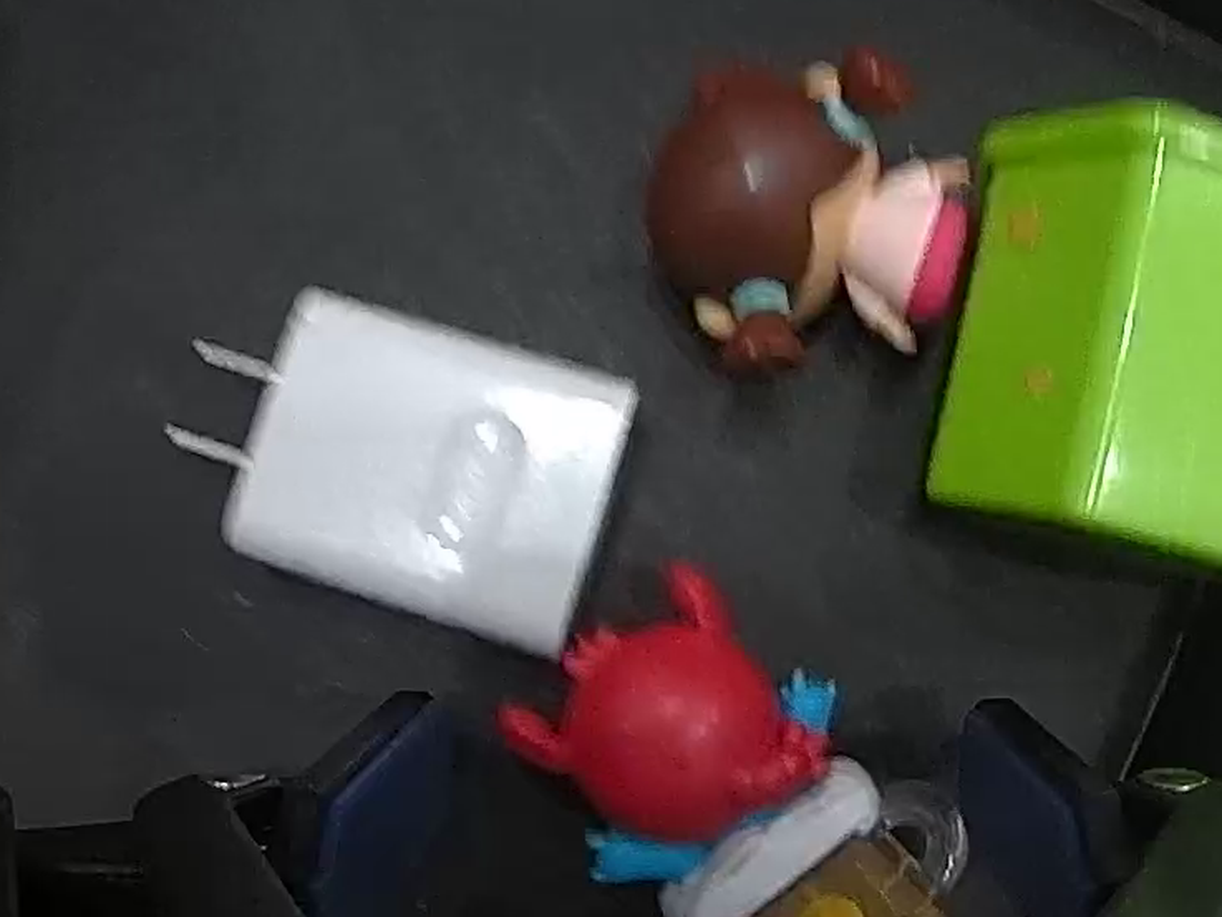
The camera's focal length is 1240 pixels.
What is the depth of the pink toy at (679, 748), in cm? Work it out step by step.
Real span ≈ 3.0 cm
Edge pixels: (586, 634), (738, 820)
Span in pixels = sqrt((738 - 586)^2 + (820 - 634)^2) = 240 px
Distance = focal length * real span / span in pixels = 1240 * 3.0 / 240 = 15.5 cm
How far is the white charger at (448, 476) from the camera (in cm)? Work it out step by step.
Real span ≈ 4.7 cm
Edge pixels: (252, 418), (600, 522)
Span in pixels = sqrt((600 - 252)^2 + (522 - 418)^2) = 363 px
Distance = focal length * real span / span in pixels = 1240 * 4.7 / 363 = 16.1 cm
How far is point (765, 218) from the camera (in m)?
0.15
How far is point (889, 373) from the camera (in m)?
0.18
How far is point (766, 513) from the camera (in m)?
0.18
